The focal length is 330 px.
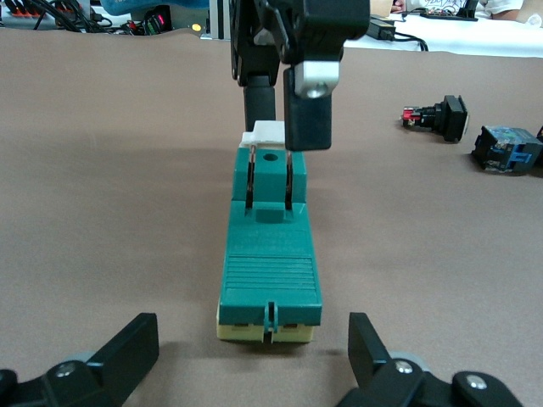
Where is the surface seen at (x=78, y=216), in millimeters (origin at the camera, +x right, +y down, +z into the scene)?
(-126, 6, 211)

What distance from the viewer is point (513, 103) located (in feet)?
1.47

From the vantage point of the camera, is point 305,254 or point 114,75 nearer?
point 305,254

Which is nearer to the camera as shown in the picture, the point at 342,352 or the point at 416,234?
the point at 342,352

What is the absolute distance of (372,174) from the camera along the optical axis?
27.7 centimetres

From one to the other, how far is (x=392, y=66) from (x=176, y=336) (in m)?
0.57

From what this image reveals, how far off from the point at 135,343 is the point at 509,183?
0.31 metres

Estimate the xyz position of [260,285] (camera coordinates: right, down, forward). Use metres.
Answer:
(-0.006, 0.033, 0.141)

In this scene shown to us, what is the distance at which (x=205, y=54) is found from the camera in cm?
54.6

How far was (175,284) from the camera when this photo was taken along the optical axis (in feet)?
0.57

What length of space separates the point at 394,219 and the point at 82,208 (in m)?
0.21

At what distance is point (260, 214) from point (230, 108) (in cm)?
23.1

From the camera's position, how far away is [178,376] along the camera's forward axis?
0.14 m

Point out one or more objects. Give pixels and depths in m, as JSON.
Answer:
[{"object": "load switch", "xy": [269, 255], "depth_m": 0.154}]

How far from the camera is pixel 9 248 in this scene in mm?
186

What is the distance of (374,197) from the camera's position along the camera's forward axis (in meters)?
0.25

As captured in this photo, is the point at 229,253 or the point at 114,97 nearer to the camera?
the point at 229,253

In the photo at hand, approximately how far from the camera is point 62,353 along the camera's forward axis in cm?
14.1
